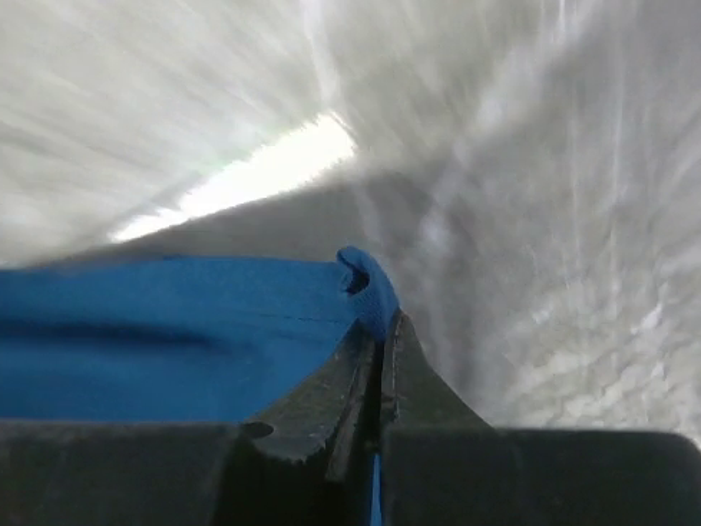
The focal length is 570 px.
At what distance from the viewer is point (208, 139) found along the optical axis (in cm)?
24.8

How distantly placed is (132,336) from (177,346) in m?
0.022

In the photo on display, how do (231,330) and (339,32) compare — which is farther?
(231,330)

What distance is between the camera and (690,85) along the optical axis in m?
0.206

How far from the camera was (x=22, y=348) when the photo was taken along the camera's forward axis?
0.299 meters

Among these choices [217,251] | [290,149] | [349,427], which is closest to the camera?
[349,427]

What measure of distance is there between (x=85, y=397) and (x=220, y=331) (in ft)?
0.287

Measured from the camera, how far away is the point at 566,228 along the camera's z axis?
0.232 m

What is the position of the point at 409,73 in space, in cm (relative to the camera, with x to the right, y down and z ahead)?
(2.4, -7.6, 22.4)

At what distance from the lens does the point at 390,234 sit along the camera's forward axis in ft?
0.810

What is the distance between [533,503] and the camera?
0.030m

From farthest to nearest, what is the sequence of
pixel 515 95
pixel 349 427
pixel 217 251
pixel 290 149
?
pixel 217 251 → pixel 290 149 → pixel 515 95 → pixel 349 427

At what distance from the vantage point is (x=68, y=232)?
274 millimetres

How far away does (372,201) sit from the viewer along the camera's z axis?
0.799 feet

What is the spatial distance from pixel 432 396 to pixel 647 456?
5.9 cm

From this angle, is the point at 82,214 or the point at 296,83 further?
the point at 82,214

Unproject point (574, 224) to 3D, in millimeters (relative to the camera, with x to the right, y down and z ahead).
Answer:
(95, -16, 231)

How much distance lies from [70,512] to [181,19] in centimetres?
23.6

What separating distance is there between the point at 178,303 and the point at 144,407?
69 millimetres

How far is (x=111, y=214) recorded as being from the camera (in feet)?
0.877

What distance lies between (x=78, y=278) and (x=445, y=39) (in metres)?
0.200

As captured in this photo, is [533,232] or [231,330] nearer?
[533,232]

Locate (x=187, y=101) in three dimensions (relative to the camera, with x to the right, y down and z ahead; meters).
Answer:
(-0.068, -0.068, 0.244)
